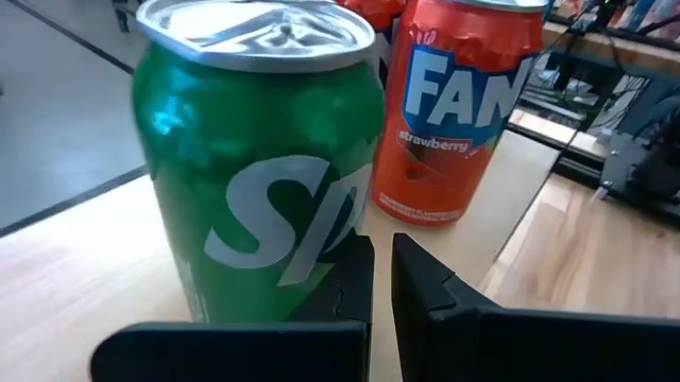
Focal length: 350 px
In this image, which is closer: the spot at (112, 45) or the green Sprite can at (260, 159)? The green Sprite can at (260, 159)
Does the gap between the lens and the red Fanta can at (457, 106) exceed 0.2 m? No
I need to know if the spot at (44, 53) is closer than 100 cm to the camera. No
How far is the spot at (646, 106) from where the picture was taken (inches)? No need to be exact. 50 in
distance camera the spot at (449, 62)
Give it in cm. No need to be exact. 14 cm
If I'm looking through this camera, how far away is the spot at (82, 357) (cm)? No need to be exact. 13 cm
